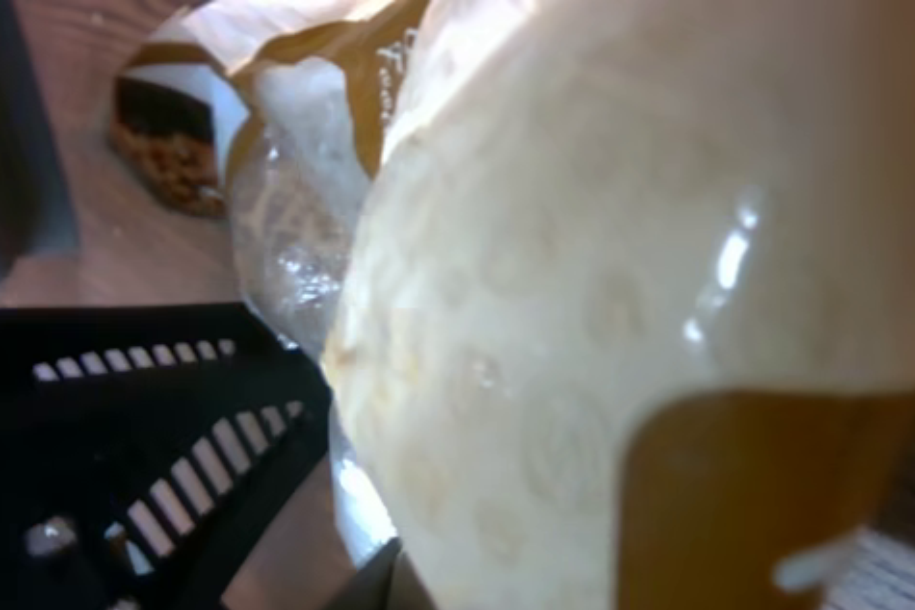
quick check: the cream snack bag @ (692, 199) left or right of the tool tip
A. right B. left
A

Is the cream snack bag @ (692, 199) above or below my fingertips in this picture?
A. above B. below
A

